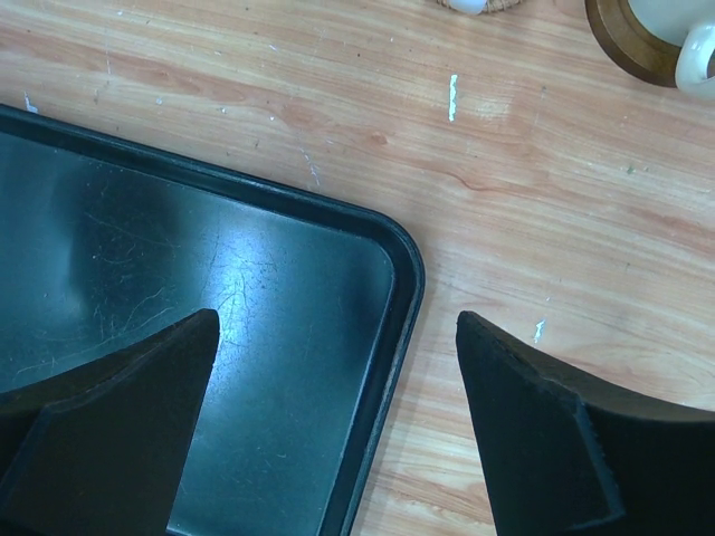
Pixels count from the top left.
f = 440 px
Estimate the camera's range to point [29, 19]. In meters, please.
0.258
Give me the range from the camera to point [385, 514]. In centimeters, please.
26.3
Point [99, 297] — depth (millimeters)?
265
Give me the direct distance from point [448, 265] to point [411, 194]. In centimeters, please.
4.6
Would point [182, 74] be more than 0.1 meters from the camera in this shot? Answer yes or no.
yes
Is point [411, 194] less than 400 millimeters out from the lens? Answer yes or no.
yes
